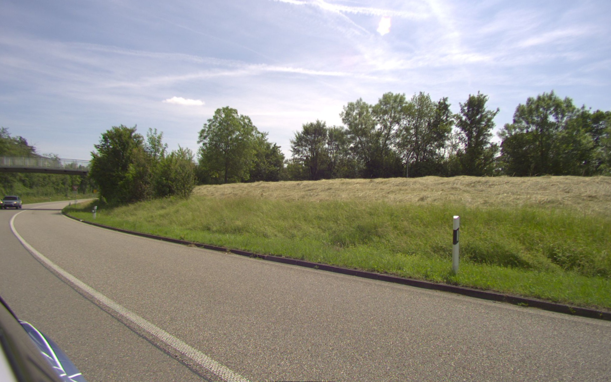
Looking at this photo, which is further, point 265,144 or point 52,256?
point 265,144

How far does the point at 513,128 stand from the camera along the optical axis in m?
32.2

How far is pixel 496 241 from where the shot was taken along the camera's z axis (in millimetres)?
7161

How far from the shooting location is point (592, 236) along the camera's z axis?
6639 mm

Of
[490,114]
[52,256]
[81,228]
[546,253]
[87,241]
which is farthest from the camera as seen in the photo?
[490,114]

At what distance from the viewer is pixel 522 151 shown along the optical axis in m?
32.4

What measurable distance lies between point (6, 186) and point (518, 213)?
284ft

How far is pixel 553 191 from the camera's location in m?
10.2

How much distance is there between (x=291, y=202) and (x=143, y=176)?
68.0 ft

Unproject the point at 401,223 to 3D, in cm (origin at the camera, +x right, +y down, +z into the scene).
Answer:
(291, 96, 923)

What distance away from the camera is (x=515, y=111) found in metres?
32.2

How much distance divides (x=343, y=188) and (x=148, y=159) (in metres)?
21.5

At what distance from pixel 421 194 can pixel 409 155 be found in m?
24.3

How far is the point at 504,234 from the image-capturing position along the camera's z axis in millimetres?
7372

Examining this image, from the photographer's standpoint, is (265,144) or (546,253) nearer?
(546,253)

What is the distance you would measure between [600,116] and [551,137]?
2109cm

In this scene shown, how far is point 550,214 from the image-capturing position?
306 inches

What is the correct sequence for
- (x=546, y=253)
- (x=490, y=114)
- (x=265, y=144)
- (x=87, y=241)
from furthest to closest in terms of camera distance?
(x=265, y=144) > (x=490, y=114) > (x=87, y=241) > (x=546, y=253)

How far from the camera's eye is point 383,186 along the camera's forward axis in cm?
1520

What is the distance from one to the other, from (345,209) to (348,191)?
3250 millimetres

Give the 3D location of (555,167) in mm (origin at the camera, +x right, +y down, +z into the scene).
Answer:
(23910, -2042, 29854)

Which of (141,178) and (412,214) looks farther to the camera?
(141,178)

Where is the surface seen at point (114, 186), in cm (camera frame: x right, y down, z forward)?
(-2063, -37, 3505)
